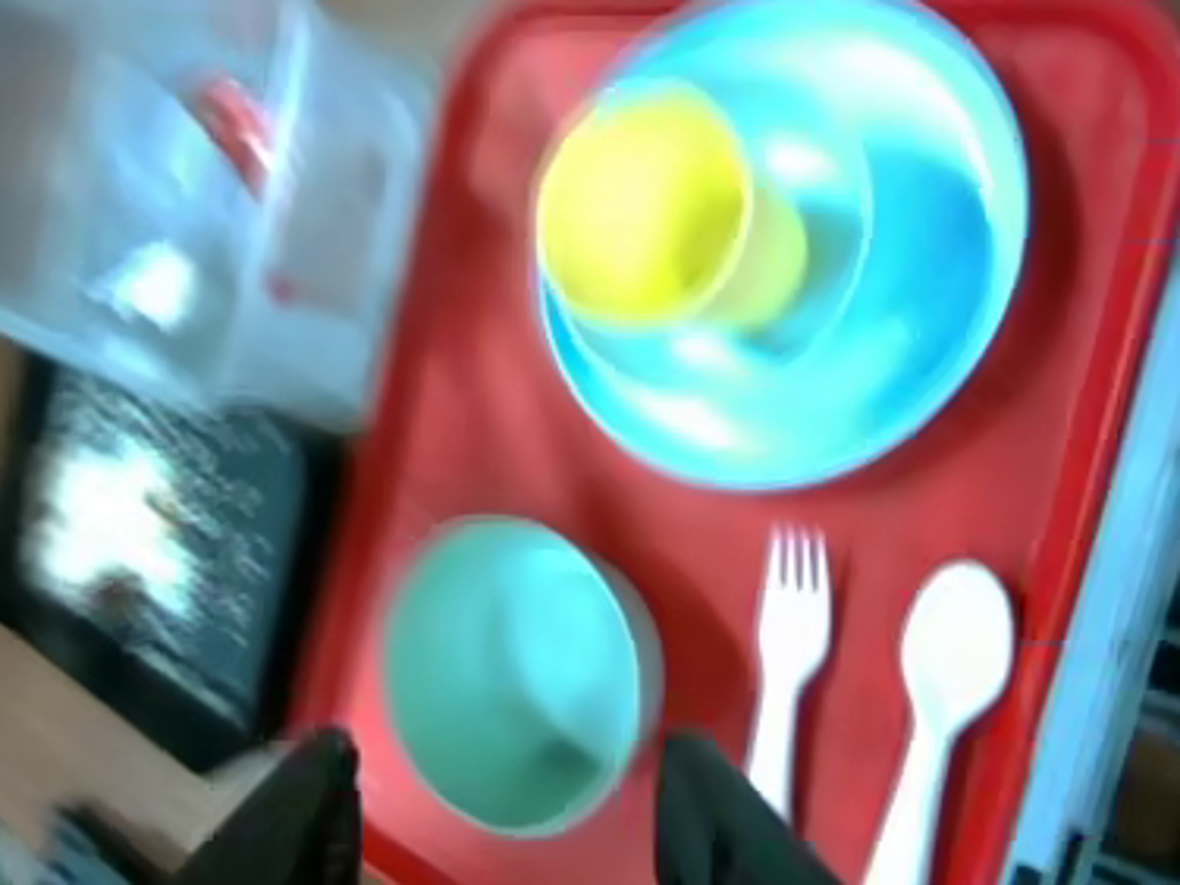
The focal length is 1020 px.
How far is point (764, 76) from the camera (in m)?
0.39
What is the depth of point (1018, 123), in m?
0.35
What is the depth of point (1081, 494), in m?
0.32
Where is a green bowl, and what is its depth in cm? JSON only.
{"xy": [513, 670], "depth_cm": 44.3}
